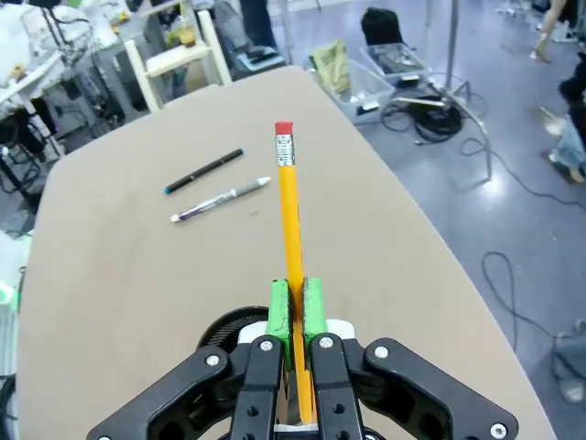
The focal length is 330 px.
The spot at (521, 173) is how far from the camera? 59.2 in
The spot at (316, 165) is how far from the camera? 17.8 in
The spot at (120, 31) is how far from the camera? 66.0 in
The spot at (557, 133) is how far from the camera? 65.4 in
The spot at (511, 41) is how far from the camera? 100.8 in
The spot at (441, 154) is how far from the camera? 65.6 in
